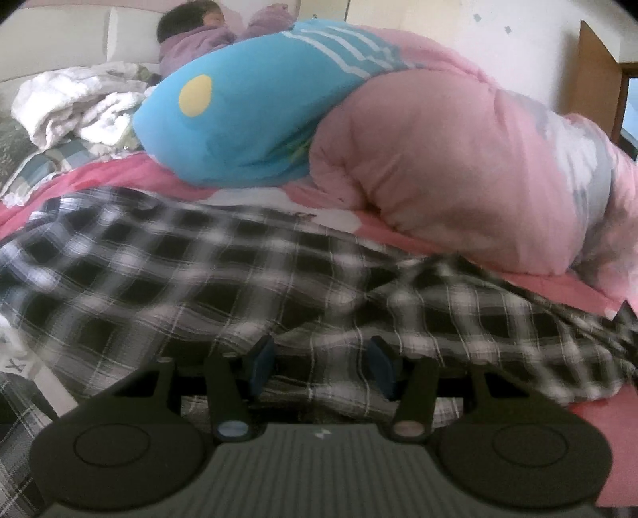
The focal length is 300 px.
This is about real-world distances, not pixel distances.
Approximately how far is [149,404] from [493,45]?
2521 mm

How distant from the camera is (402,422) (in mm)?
61

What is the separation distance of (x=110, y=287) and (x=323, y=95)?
10.57 inches

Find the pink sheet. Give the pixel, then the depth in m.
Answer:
(92, 179), 0.345 m

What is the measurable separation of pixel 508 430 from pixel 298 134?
1.104 feet

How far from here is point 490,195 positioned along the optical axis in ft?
0.893

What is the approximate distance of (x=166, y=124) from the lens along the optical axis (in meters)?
0.328

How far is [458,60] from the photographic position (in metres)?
0.302

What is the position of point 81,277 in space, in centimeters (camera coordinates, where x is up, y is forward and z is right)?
(-0.8, 17.8, -18.6)

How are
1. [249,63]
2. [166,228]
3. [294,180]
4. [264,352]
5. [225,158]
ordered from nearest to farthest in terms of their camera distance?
[264,352] < [166,228] < [249,63] < [225,158] < [294,180]

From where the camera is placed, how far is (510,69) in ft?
4.986

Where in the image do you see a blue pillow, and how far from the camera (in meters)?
(247,119), 0.303 meters

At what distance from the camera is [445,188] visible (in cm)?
28.2

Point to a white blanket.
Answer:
(71, 107)

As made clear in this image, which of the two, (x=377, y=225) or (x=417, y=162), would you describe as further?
(x=377, y=225)

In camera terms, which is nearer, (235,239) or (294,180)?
(235,239)

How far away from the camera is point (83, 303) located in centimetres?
16.1

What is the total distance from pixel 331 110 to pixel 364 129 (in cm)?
4.3

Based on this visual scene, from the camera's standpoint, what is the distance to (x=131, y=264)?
205 mm

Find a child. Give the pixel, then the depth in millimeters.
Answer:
[187,28], 579 millimeters

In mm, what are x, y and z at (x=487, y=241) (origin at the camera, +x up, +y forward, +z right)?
(28, 296, 183)
